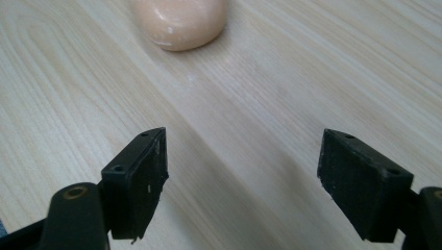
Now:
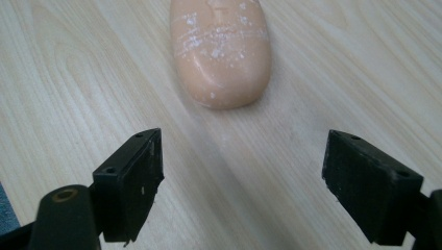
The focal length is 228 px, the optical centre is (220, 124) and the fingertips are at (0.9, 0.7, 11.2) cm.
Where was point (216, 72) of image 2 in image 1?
[170, 6]
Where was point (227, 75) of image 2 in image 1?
[182, 7]
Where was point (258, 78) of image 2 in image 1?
[212, 9]
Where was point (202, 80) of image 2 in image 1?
[158, 16]
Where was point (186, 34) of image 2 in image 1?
out of view
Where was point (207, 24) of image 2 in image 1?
out of view
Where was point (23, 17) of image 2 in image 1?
out of view
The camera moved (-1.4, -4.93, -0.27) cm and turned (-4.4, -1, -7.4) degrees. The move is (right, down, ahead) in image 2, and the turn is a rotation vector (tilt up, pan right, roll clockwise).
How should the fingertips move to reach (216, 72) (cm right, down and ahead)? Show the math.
Same point in image 1: (170, 6)
Lens distortion: small
With the camera's turn undone = (170, 6) rotated by (4.4, 1, 7.4) degrees = (189, -22)
Shift in y = -22 - 72 = -94 px
Pixels from centre = -22 - 124 = -146 px
Depth = (focal length · move down - pixels from centre · move ahead) / shift = (228 · (-4.93) - (-146) · (-0.27)) / (-94) = (-1124.04 - 39.42) / (-94) = -1163.46 / (-94) = 12.4 cm
Right of the camera = (x - centre x) · depth / focal length = (216 - 220) · 12.4 / 228 = -0.2 cm
Down from the camera = (y - centre y) · depth / focal length = (72 - 124) · 12.4 / 228 = -2.8 cm
From the fingertips = (right, down, depth) - fingertips = (-0.2, -2.8, 12.4) - (0.9, 0.7, 11.2) = (-1.1, -3.5, 1.2) cm
Would closing now pinch that exact spot? no
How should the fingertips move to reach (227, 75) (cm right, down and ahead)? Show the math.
Same point in image 1: (182, 7)
Lens distortion: small
With the camera's turn undone = (182, 7) rotated by (4.4, 1, 7.4) degrees = (202, -20)
Shift in y = -20 - 75 = -95 px
Pixels from centre = -20 - 124 = -144 px
Depth = (focal length · move down - pixels from centre · move ahead) / shift = (228 · (-4.93) - (-144) · (-0.27)) / (-95) = (-1124.04 - 38.88) / (-95) = -1162.92 / (-95) = 12.2 cm
Right of the camera = (x - centre x) · depth / focal length = (227 - 220) · 12.2 / 228 = 0.4 cm
Down from the camera = (y - centre y) · depth / focal length = (75 - 124) · 12.2 / 228 = -2.6 cm
From the fingertips = (right, down, depth) - fingertips = (0.4, -2.6, 12.2) - (0.9, 0.7, 11.2) = (-0.5, -3.3, 1.0) cm
Would closing now pinch that exact spot? no
